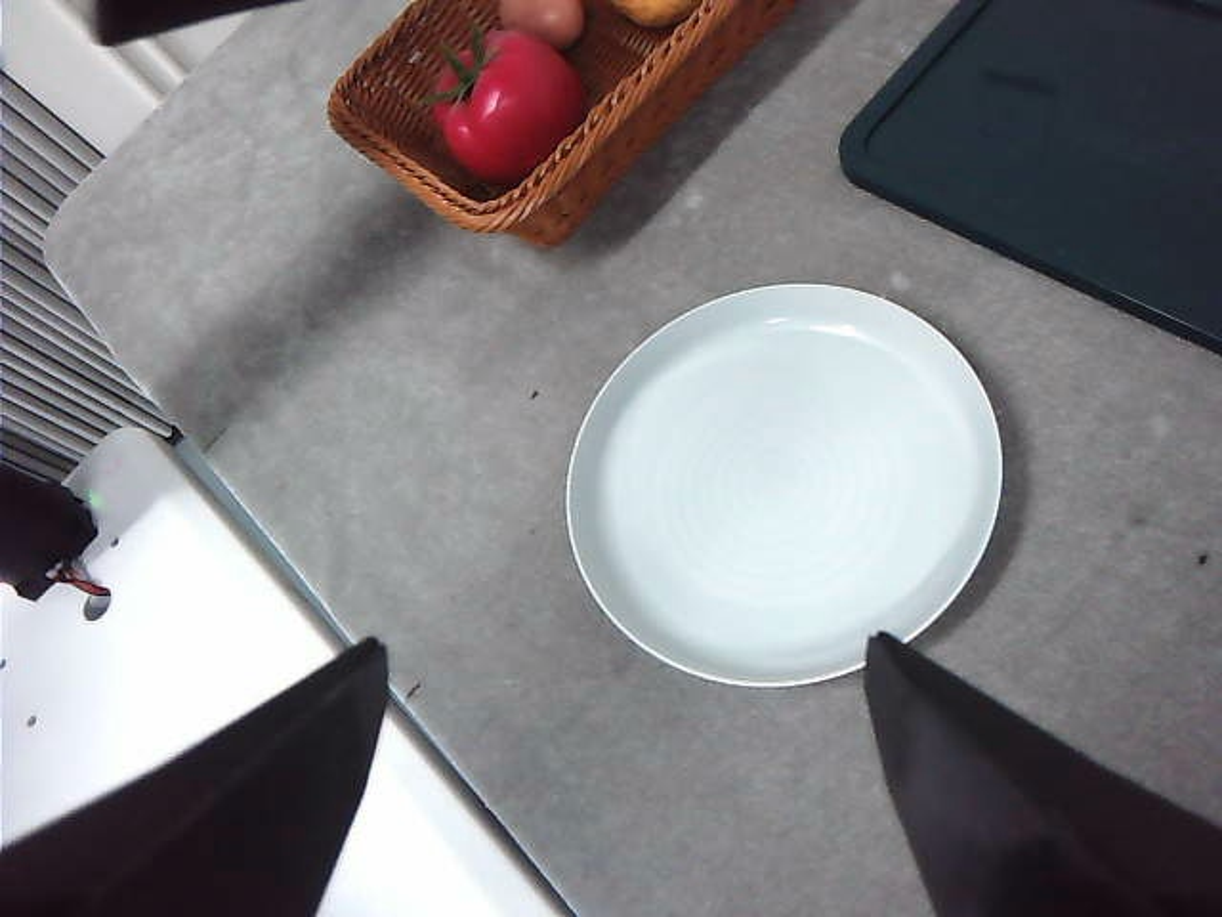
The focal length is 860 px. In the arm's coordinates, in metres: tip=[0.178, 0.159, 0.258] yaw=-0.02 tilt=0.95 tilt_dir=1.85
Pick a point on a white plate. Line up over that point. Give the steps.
White plate: pixel (785, 480)
Where the gripper would land: (867, 840)
Gap right in the picture ≈ -0.014 m
Gap up in the picture ≈ 0.144 m
Picture right, in the arm's axes = (cos(yaw), sin(yaw)) = (cos(-0.02), sin(-0.02)) = (1.000, -0.020)
Picture up, in the arm's axes = (-sin(yaw), cos(yaw)) = (0.020, 1.000)
Move = gap right × picture right + gap up × picture up = -0.014 × (1.000, -0.020) + 0.144 × (0.020, 1.000) = (-0.011, 0.144) m
New position = tip + move = (0.178, 0.159) + (-0.011, 0.144) = (0.167, 0.303) m
Length of the move = √((-0.011)² + 0.144²) = 0.144 m
Lined up already (within 0.02 m)? 0.144 ≥ 0.02, so no
